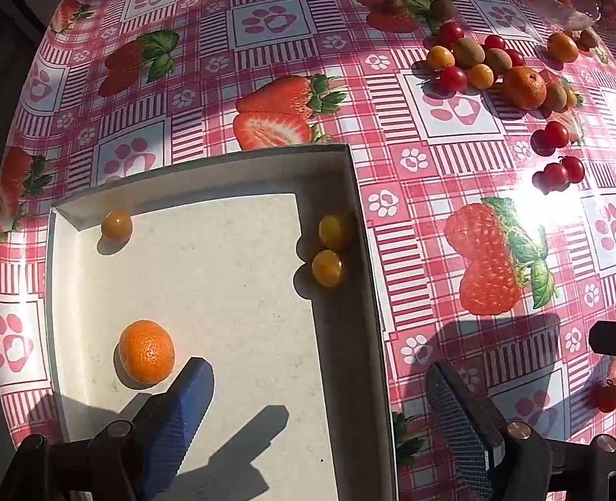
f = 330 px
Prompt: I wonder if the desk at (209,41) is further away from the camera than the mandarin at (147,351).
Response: yes

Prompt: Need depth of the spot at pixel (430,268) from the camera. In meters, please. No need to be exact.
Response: 0.20

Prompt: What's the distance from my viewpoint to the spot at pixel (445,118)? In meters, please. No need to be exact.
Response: 0.22

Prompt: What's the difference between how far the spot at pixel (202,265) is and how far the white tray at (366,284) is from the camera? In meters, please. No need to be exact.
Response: 0.03

